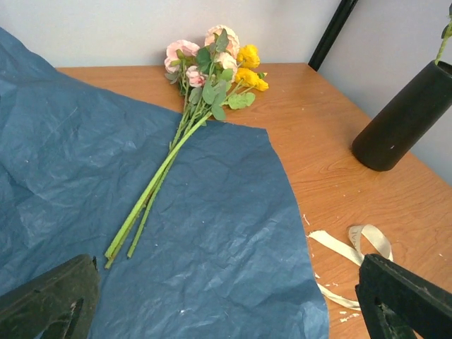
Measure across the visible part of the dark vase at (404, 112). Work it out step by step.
Real size ≈ 8.4 cm
Opposite edges: (391, 100), (425, 132)
Size in pixels = sqrt((425 - 391)^2 + (132 - 100)^2) = 47 px
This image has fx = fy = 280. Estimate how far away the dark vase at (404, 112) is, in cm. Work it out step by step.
Distance = focal length * real size / size in pixels = 280 * 8.4 / 47 = 50.0 cm
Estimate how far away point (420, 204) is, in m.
0.55
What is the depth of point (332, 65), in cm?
86.4
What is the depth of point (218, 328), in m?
0.29
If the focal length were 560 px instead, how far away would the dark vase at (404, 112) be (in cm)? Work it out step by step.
Distance = focal length * real size / size in pixels = 560 * 8.4 / 47 = 100.1 cm
